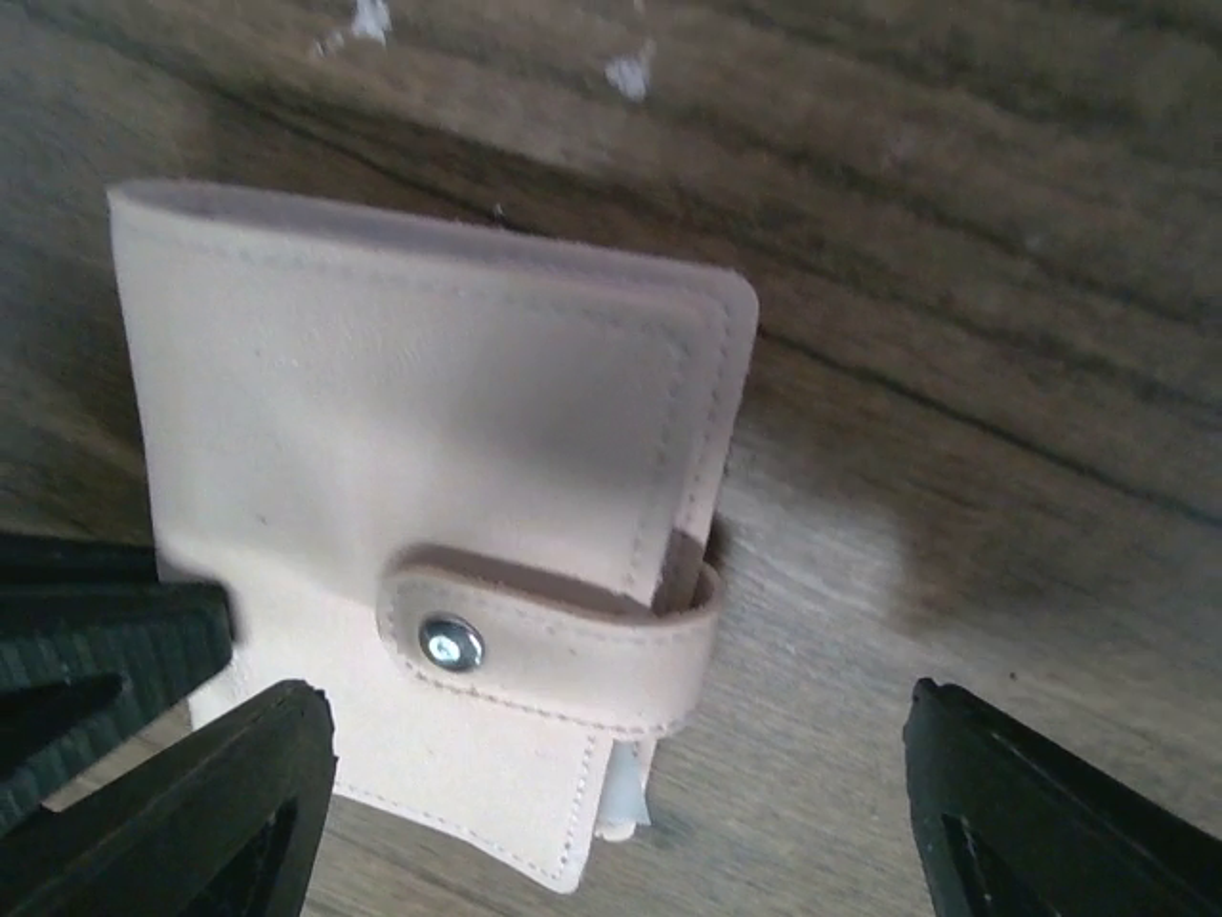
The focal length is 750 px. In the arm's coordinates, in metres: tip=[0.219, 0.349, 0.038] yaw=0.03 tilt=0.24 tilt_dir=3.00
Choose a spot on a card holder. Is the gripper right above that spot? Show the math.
Card holder: pixel (421, 421)
Spot straight below the gripper: (631, 693)
Offset right in the image ≈ -0.027 m
Offset up in the image ≈ 0.038 m
Image right, in the arm's axes = (cos(yaw), sin(yaw)) = (cos(0.03), sin(0.03)) = (1.000, 0.030)
Image up, in the arm's axes = (-sin(yaw), cos(yaw)) = (-0.030, 1.000)
Move = offset right · image right + offset up · image up = -0.027 · (1.000, 0.030) + 0.038 · (-0.030, 1.000) = (-0.028, 0.037) m
Goal = tip + move = (0.219, 0.349) + (-0.028, 0.037) = (0.191, 0.386) m
Distance to move = √((-0.028)² + 0.037²) = 0.046 m
Lined up (within 0.02 m)? 0.046 ≥ 0.02, so no
